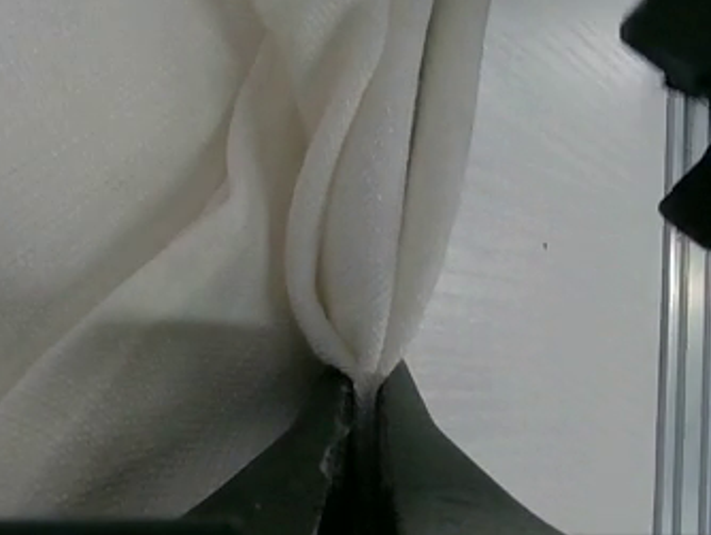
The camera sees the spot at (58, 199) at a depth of 11.2 centimetres.
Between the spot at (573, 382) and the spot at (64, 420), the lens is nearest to the spot at (64, 420).
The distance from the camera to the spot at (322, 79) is 13.8 centimetres.
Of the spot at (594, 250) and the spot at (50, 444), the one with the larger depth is the spot at (594, 250).
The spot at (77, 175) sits 11.4 centimetres from the camera.
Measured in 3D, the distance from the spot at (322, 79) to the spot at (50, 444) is 7.0 centimetres.
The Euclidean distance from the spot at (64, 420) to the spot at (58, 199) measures 2.9 centimetres.
